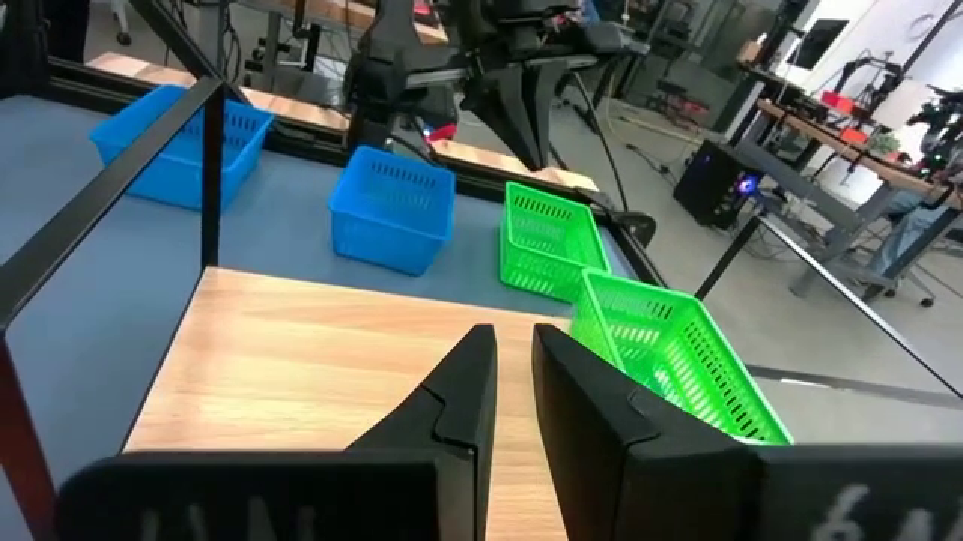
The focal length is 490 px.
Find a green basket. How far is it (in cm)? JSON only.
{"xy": [643, 323], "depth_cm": 40.9}
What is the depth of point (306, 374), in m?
0.306
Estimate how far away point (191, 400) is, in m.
0.268
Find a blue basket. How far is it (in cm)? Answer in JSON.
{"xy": [393, 197], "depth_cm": 63.6}
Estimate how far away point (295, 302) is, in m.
0.358
